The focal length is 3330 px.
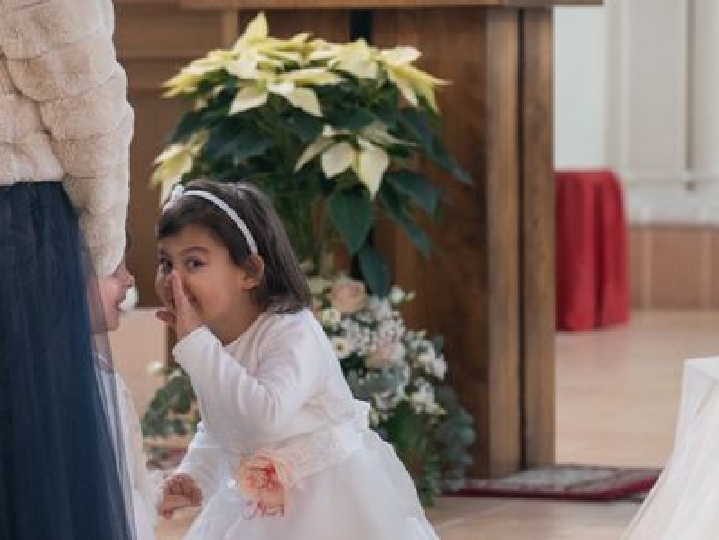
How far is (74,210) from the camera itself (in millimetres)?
4308

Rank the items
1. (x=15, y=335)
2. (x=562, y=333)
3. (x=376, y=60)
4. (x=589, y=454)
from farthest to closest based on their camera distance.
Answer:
(x=562, y=333)
(x=589, y=454)
(x=376, y=60)
(x=15, y=335)

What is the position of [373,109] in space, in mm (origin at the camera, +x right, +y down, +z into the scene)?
(28, -328, 6789)

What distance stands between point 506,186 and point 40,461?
11.1 ft

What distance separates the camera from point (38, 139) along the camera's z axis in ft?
13.8

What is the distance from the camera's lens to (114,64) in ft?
14.0

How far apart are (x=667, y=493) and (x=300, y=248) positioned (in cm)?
231

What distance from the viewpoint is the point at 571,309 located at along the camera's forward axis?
42.6ft

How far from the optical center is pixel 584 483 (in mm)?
7477

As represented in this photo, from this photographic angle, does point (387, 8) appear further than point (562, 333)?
No

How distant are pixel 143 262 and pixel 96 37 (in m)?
5.96

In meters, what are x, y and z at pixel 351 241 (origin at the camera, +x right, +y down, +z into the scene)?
(-0.02, -0.06, 6.61)

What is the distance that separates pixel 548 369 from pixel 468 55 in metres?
0.83

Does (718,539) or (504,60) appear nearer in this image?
(718,539)

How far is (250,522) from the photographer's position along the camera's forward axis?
17.3 ft

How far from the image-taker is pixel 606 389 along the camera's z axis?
10356mm

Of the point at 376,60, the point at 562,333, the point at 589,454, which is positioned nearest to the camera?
the point at 376,60

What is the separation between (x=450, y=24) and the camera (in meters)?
7.35

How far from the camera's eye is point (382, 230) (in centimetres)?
736

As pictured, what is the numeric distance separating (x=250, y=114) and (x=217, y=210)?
5.38 feet

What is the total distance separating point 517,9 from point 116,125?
3.38 m

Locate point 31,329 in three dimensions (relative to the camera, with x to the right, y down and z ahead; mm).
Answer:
(-412, 75, 4182)

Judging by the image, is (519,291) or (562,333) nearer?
(519,291)
